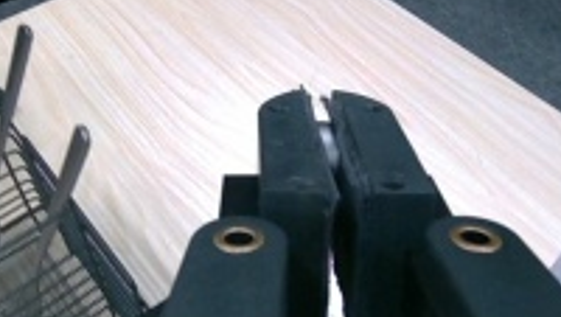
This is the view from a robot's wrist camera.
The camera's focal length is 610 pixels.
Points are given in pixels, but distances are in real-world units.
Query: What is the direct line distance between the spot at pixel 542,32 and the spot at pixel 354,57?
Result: I get 1167 millimetres.
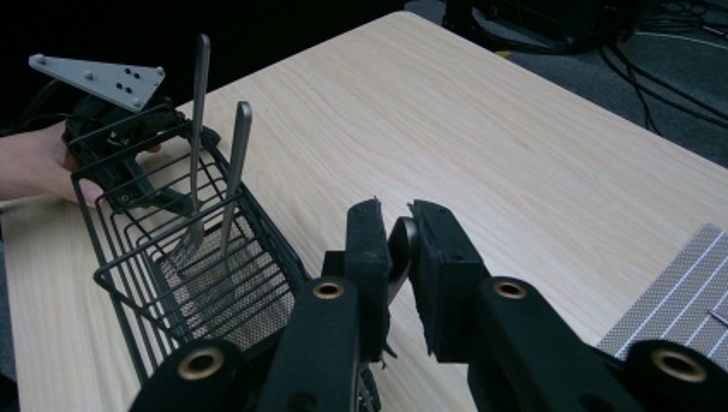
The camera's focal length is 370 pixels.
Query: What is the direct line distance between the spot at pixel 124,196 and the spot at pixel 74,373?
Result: I get 144 millimetres.
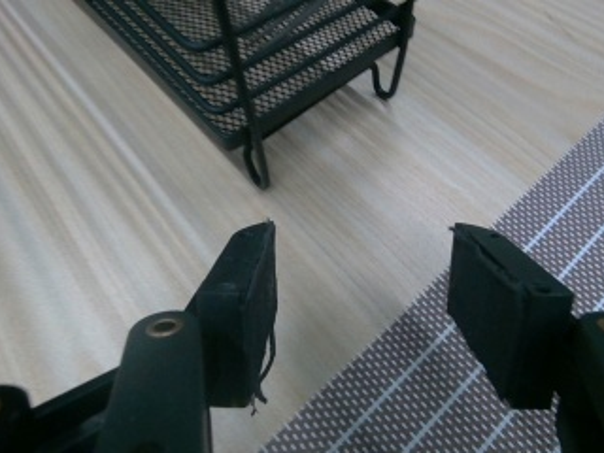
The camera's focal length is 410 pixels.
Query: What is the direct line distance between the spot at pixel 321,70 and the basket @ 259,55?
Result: I get 34 millimetres.
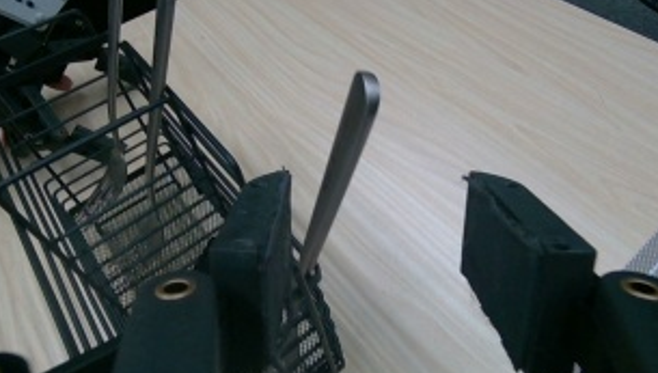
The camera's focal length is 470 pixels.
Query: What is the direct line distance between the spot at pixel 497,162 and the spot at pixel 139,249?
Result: I get 263 millimetres.
